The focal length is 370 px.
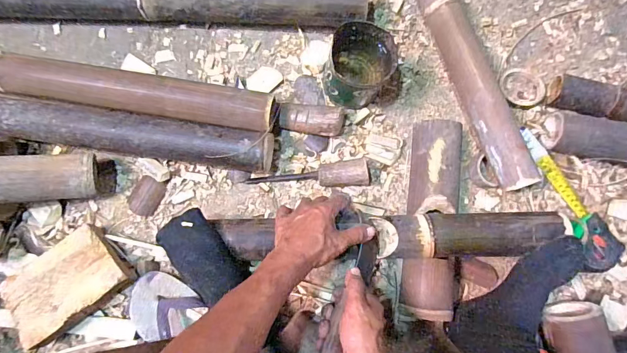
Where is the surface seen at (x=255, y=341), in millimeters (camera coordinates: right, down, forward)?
(-57, 162, 367)

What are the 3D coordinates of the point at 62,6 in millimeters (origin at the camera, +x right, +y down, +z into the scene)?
(-436, -296, 650)

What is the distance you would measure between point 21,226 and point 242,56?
460mm

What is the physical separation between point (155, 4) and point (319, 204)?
16.47 inches

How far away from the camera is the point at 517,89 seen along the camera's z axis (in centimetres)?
65.2

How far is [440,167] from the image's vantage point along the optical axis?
57.6 cm

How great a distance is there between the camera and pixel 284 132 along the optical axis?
25.23 inches

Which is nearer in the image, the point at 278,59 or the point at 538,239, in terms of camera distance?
the point at 538,239

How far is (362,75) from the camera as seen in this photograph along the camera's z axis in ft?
2.070

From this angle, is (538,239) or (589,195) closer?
(538,239)

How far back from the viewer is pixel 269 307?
15.40 inches

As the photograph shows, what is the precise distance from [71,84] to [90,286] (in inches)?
12.44

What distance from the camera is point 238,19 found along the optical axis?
24.54 inches

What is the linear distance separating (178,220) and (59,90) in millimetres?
291

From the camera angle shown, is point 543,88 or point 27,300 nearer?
point 27,300

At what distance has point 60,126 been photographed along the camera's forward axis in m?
0.577

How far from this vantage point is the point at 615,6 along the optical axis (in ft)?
2.173

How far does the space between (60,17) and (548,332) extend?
3.061 feet

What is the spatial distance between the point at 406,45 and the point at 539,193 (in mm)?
334

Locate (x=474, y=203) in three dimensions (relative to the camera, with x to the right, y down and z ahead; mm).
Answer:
(266, 44, 619)

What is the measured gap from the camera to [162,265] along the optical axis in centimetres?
60.9
